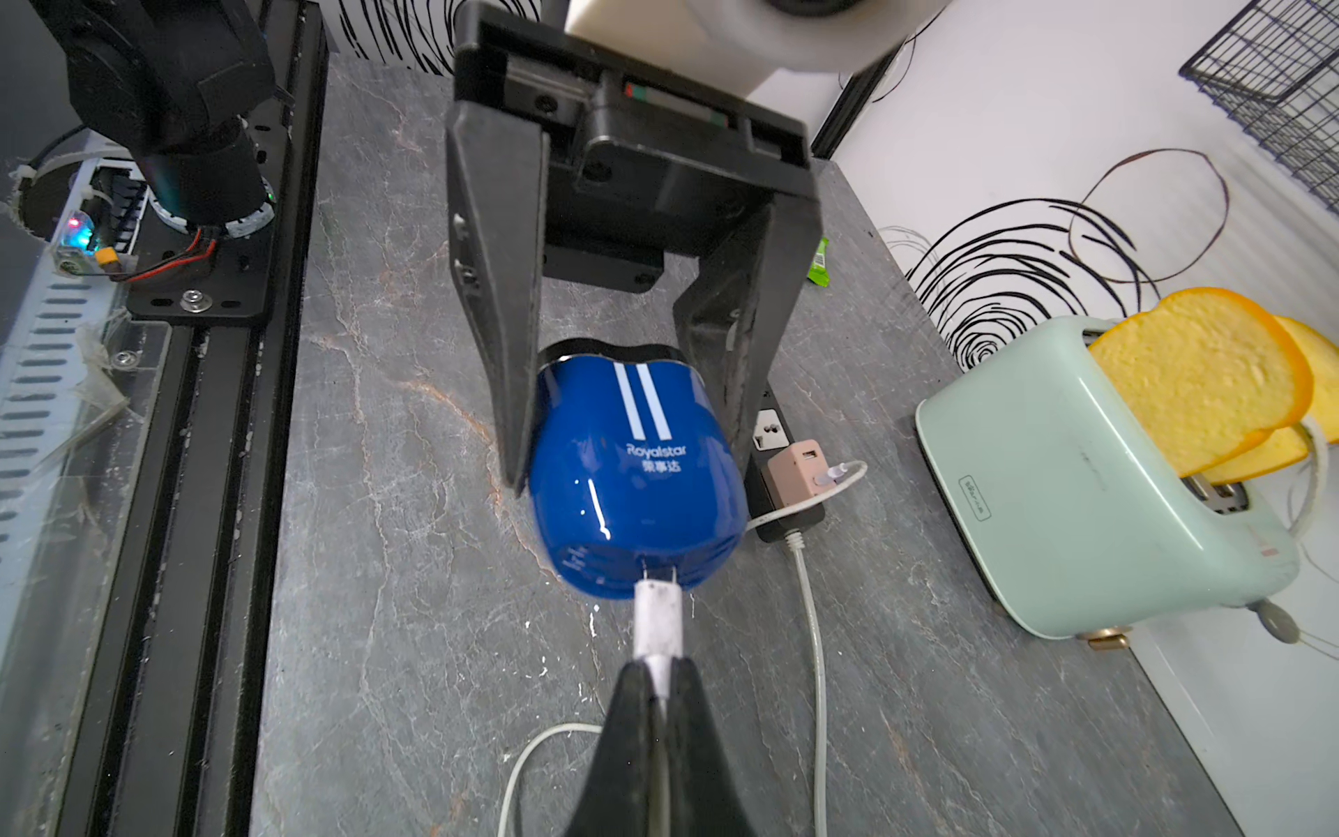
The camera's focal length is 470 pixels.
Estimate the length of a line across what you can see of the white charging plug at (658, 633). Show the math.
True size ≈ 2.2 cm
Edge pixels: (658, 580), (658, 697)
Size in the image = 697 − 580 = 117 px
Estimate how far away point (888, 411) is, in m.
0.512
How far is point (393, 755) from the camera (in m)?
0.243
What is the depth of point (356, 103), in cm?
46.0
